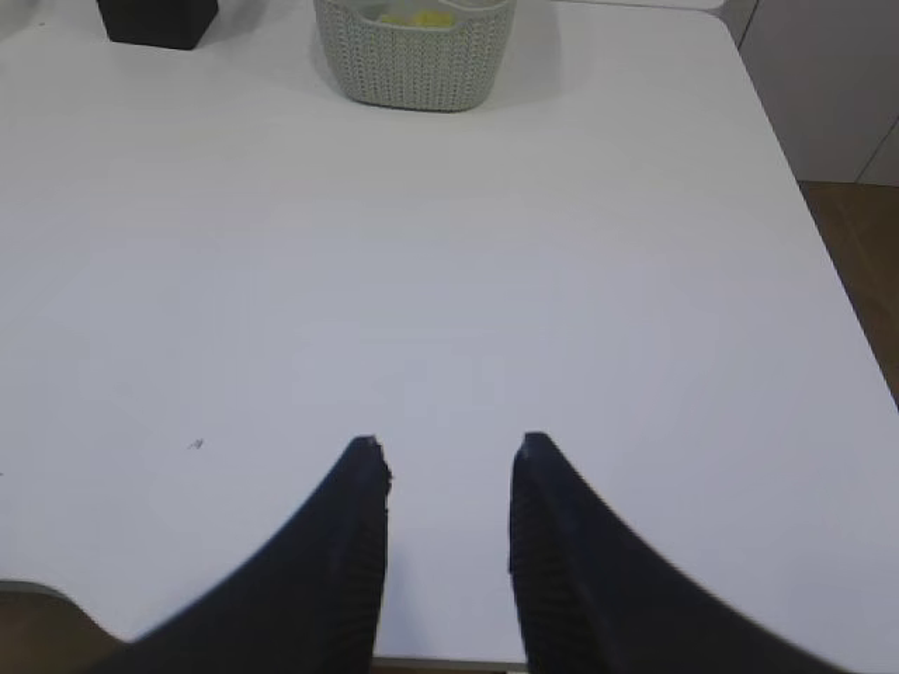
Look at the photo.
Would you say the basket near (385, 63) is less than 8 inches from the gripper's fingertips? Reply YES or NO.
NO.
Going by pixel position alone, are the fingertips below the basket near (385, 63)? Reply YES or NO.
YES.
